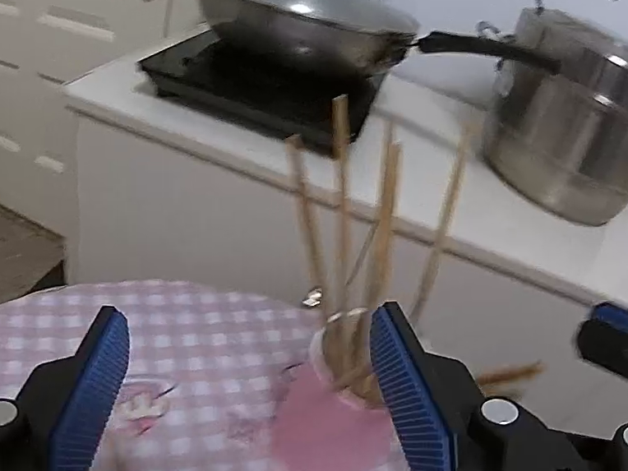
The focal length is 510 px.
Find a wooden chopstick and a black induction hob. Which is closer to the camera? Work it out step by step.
Wooden chopstick: pixel (467, 132), depth ≈ 75.6 cm
Black induction hob: pixel (243, 88), depth ≈ 60.5 cm
Depths: 60.5 < 75.6
Closer to the camera: black induction hob
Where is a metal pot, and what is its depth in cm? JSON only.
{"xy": [576, 136], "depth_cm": 53.2}
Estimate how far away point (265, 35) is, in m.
0.59
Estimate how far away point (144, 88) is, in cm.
64.2
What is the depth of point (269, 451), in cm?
33.1
